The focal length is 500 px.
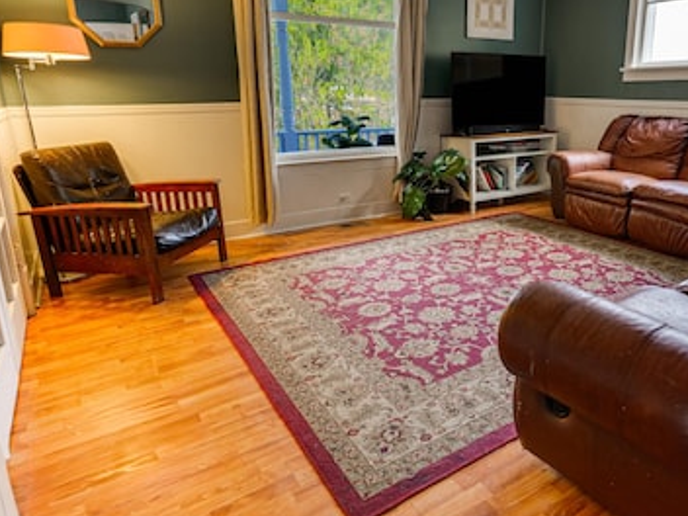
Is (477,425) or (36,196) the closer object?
(477,425)

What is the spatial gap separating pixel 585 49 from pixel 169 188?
3858mm

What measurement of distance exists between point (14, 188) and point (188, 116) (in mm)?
1072

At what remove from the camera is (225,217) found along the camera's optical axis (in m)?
4.05

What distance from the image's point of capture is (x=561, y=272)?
2923 millimetres

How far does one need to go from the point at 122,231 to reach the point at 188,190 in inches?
23.7

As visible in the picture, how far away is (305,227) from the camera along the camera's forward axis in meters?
4.29

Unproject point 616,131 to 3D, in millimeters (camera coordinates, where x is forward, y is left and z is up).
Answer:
(3952, -2399, 1105)

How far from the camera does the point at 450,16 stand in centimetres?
433

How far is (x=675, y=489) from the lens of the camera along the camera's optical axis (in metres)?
1.06

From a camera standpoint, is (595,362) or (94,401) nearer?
(595,362)

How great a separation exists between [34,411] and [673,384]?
7.06ft

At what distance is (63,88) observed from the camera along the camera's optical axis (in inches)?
134

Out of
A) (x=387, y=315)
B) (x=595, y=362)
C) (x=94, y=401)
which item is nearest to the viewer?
(x=595, y=362)

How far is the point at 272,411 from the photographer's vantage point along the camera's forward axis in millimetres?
1982

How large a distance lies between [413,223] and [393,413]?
2536 millimetres

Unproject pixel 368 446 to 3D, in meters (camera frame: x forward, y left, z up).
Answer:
(1.74, -0.10, -0.62)

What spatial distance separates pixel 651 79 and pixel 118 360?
4334 millimetres

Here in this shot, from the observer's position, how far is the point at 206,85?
373 centimetres

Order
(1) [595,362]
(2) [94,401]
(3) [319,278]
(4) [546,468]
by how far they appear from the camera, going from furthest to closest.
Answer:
(3) [319,278] > (2) [94,401] > (4) [546,468] > (1) [595,362]

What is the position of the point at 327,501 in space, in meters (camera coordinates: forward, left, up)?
(1.56, 0.02, -0.70)

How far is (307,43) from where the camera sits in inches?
160

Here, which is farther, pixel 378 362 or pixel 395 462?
pixel 378 362
